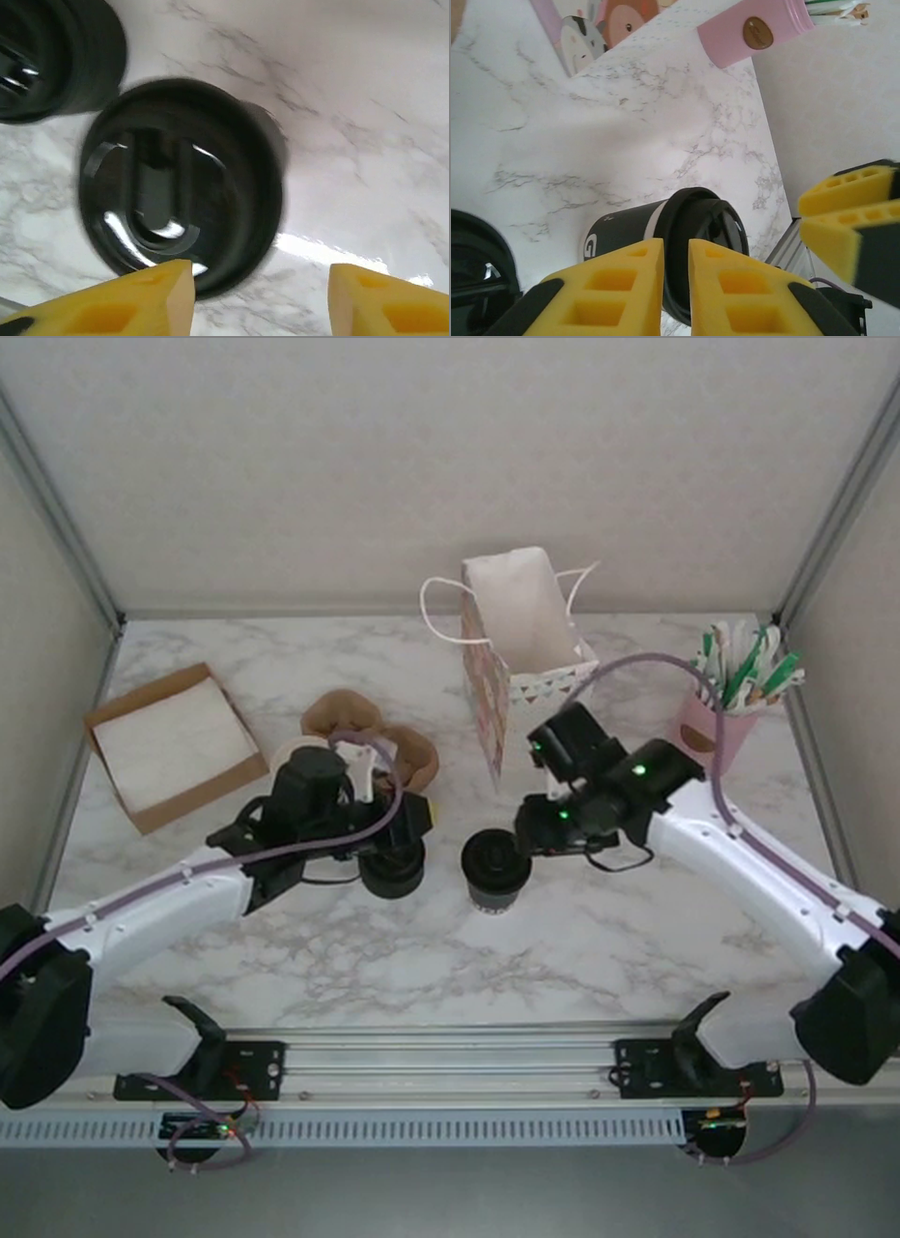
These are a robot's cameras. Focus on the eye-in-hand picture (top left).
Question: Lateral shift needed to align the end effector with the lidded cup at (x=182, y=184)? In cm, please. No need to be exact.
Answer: 3cm to the left

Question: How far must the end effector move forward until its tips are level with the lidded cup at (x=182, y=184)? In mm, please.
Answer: 44mm

